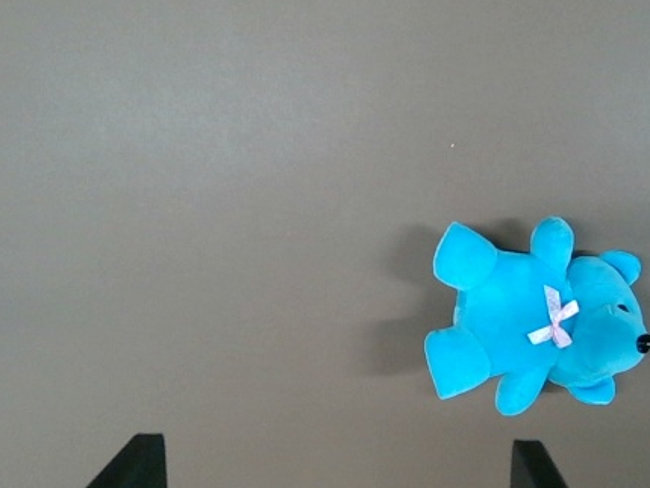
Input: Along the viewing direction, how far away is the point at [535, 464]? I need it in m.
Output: 0.124 metres
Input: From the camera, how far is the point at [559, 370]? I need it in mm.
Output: 510 millimetres
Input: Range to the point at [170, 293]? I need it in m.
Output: 0.574 metres
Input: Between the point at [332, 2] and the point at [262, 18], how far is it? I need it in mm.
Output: 63 millimetres
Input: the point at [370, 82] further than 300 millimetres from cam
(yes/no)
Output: Yes
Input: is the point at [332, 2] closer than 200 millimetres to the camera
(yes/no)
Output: No
